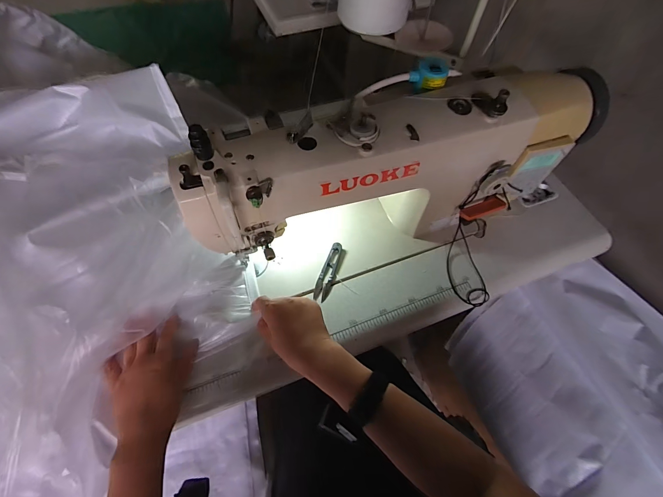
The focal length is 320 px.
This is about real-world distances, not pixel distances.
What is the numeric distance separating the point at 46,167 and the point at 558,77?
725mm

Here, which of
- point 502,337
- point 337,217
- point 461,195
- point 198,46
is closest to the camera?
point 461,195

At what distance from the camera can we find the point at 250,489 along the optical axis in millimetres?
762

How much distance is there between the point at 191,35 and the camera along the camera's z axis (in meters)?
2.201

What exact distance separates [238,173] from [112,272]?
0.222m

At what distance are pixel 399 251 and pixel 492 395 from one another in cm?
42.3

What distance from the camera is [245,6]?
1924 millimetres

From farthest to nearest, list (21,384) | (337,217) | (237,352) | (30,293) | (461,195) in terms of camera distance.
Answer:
(337,217) > (461,195) > (237,352) > (30,293) > (21,384)

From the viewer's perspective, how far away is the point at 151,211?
466 millimetres

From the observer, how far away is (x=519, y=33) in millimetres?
872

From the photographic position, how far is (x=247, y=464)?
2.596ft

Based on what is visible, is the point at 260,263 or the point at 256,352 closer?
the point at 256,352

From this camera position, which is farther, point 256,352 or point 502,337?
point 502,337

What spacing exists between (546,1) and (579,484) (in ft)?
3.479

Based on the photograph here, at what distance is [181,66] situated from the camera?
80.15 inches

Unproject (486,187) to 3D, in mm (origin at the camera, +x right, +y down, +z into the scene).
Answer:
(220, -86, 458)

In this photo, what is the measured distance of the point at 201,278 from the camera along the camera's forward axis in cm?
48.7

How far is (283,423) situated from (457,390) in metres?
0.709

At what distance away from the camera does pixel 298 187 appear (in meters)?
0.355

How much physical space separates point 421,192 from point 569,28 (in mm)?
723

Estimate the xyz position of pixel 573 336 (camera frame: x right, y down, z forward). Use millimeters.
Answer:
(503, 183, 668)

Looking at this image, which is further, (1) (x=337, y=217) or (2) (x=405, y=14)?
(2) (x=405, y=14)

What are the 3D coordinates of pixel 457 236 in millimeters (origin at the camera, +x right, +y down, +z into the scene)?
(214, -21, 547)
